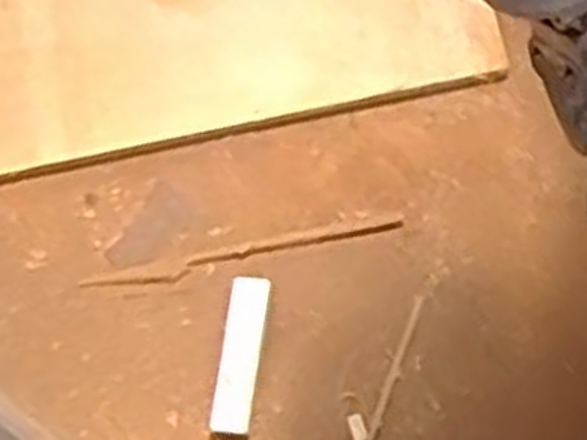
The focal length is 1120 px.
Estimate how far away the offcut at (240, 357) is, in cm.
78.9
